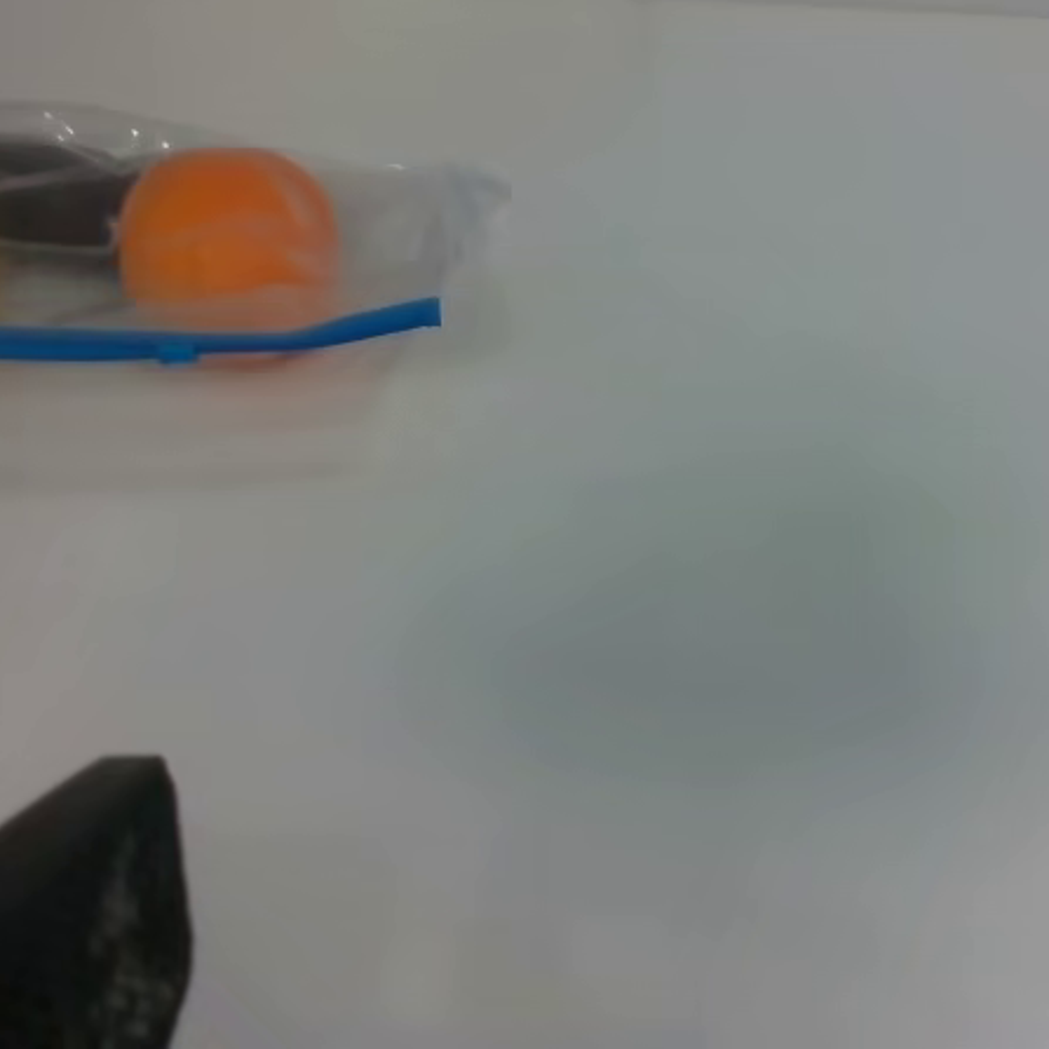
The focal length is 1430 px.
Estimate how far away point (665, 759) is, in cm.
41.9
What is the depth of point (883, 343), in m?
0.532
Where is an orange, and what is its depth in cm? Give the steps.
Location: (226, 228)
Edge pixels: (120, 239), (336, 239)
Size in the image = 336 - 120 = 216 px
Physical size: about 7.0 cm
Distance from the camera = focal length * physical size / size in the image = 1430 * 7.0 / 216 = 46.3 cm
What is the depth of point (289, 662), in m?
0.439
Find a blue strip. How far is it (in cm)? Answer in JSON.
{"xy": [76, 343], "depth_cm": 44.5}
